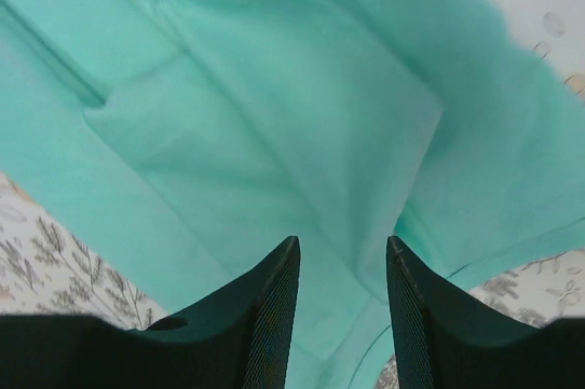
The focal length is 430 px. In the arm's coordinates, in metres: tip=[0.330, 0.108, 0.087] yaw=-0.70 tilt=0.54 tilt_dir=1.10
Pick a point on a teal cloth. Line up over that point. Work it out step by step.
Teal cloth: at (223, 93)
Where the gripper would land: (359, 192)
Offset right in the picture ≈ -0.064 m
Offset up in the picture ≈ 0.045 m
Picture right, in the arm's axes = (cos(yaw), sin(yaw)) = (cos(-0.70), sin(-0.70)) = (0.765, -0.644)
Picture up, in the arm's axes = (-sin(yaw), cos(yaw)) = (0.644, 0.765)
Move = offset right × picture right + offset up × picture up = -0.064 × (0.765, -0.644) + 0.045 × (0.644, 0.765) = (-0.020, 0.076) m
Goal = tip + move = (0.330, 0.108) + (-0.020, 0.076) = (0.310, 0.184) m
Distance to move = √((-0.020)² + 0.076²) = 0.079 m
Lined up already (within 0.02 m)? 0.079 ≥ 0.02, so no
